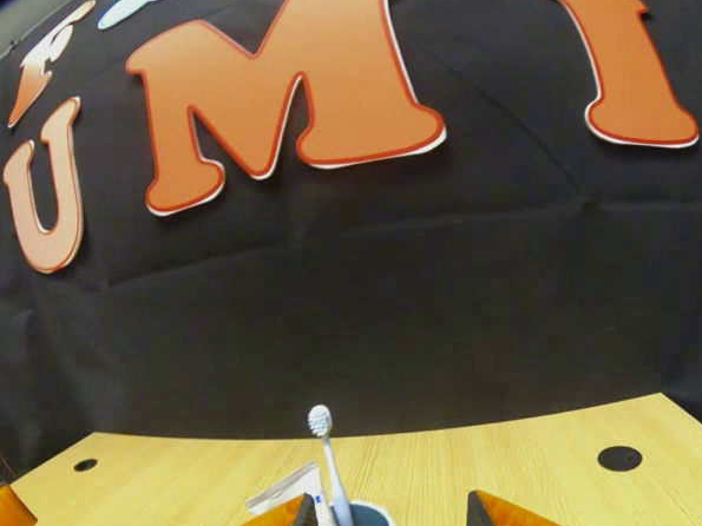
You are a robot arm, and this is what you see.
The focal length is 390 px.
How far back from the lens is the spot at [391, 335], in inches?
The depth is 17.3 in.

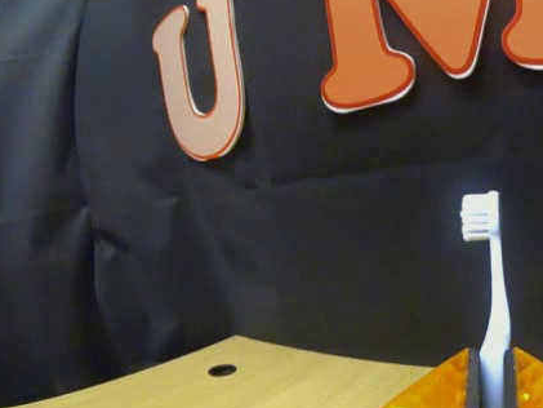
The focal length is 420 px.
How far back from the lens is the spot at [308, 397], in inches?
The depth is 20.8 in.

